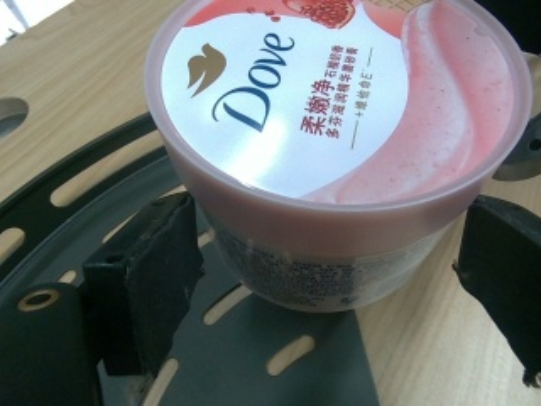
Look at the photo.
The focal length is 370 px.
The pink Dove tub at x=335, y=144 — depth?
68 millimeters
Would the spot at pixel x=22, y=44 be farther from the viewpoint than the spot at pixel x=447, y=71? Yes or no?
yes
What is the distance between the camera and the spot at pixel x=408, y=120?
71 millimeters
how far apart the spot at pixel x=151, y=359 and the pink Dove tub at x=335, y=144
54 millimeters
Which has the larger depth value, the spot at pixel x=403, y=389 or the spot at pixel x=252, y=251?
the spot at pixel x=403, y=389
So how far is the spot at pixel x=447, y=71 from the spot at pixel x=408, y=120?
17 millimeters
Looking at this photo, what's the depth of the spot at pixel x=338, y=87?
76 millimeters
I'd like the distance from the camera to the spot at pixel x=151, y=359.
73 millimeters
